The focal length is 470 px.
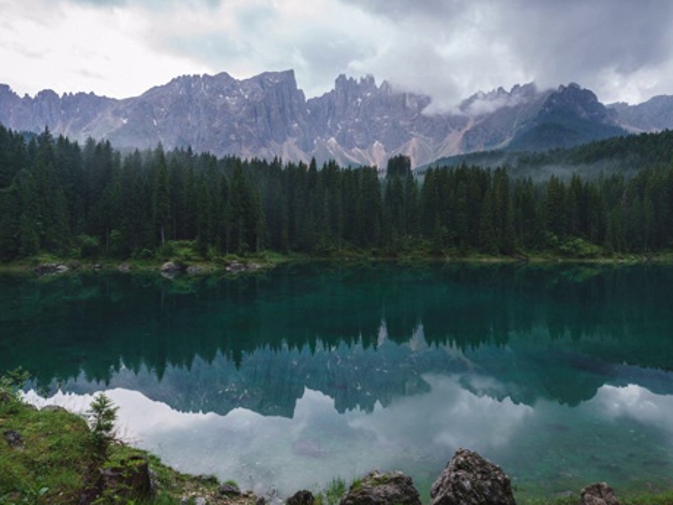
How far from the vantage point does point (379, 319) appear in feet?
178

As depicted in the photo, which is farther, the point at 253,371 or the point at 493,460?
the point at 253,371

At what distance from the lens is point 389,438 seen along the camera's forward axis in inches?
876

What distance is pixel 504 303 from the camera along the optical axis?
6288 cm

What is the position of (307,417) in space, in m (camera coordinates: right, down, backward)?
(-1.52, 8.97, -25.18)

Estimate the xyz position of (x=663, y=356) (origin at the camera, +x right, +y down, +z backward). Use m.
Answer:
(25.93, 8.29, -36.48)

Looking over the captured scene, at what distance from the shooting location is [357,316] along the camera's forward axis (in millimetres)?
55247

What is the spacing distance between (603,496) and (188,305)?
54.9m

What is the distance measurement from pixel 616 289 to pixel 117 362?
241 feet

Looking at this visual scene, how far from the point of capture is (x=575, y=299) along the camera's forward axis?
2572 inches

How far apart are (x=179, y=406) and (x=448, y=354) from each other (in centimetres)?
2190

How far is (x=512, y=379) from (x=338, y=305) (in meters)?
33.2

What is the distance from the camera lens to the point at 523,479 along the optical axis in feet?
57.7

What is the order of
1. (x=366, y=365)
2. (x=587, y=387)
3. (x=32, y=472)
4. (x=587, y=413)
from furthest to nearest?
(x=366, y=365) > (x=587, y=387) > (x=587, y=413) > (x=32, y=472)

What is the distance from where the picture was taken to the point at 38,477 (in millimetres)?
11220

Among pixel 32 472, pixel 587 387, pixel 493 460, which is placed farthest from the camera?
pixel 587 387

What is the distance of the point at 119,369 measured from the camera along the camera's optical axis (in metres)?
33.4

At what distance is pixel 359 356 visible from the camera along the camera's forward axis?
39.1 meters

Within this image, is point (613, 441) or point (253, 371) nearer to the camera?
point (613, 441)

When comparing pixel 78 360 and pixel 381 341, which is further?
pixel 381 341

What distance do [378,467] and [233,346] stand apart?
24.6m

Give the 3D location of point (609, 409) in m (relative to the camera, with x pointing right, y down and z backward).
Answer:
(15.18, 8.74, -25.64)

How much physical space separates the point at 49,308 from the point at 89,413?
47.5 meters
